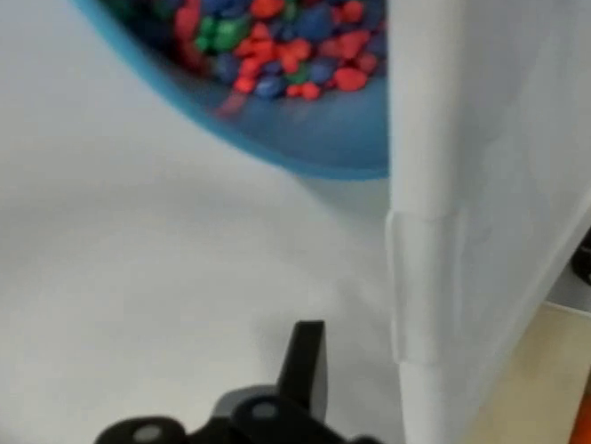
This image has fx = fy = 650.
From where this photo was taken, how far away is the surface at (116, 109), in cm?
18.3 centimetres.
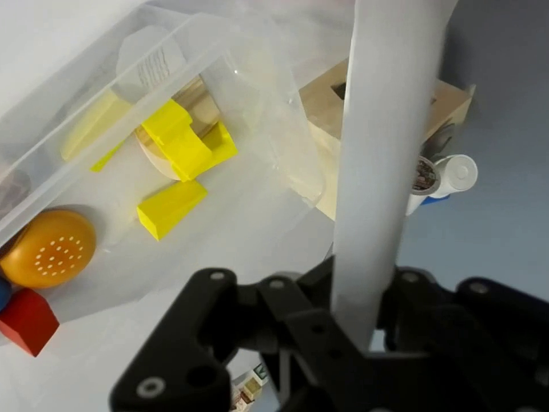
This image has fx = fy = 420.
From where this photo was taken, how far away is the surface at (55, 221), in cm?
32.9 centimetres.
